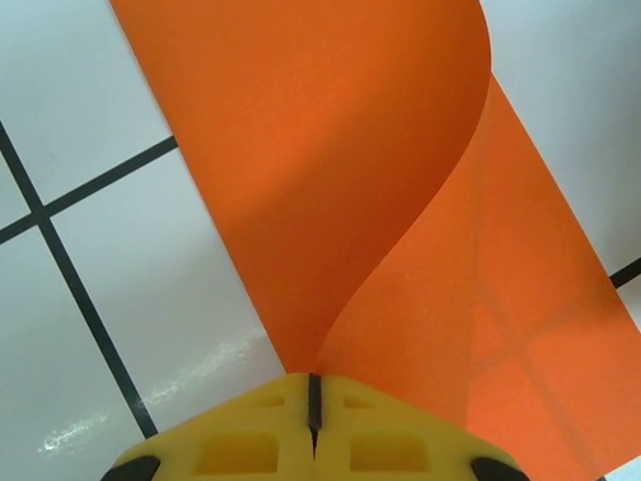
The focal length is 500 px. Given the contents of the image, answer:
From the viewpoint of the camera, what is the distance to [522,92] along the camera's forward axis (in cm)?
15.2

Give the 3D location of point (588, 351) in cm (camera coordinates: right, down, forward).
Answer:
(7.6, 3.1, 14.5)

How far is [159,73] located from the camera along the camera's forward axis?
0.488ft

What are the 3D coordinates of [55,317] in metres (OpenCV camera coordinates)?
(-0.075, 0.022, 0.141)

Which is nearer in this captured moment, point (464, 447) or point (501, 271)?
point (464, 447)

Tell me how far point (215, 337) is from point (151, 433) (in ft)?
0.101

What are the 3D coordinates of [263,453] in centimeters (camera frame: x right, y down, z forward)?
(-0.8, 2.9, 7.0)

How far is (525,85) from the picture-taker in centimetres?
15.3

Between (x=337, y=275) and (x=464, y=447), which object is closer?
(x=464, y=447)

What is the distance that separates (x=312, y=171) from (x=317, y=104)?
20 mm

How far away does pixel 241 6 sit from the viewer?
0.499 feet

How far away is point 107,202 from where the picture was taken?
0.474 ft

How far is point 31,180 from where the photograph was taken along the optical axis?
0.473 feet

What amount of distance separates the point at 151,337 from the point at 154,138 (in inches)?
2.28

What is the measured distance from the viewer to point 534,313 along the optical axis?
0.145 meters

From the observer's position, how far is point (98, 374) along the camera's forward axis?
139 millimetres

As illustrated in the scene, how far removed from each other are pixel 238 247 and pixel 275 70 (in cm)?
5.5

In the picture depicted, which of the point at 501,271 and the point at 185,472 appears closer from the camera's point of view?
the point at 185,472

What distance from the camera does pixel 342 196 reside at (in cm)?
14.7

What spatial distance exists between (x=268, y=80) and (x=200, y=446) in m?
0.111

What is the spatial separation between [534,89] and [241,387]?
0.124 meters
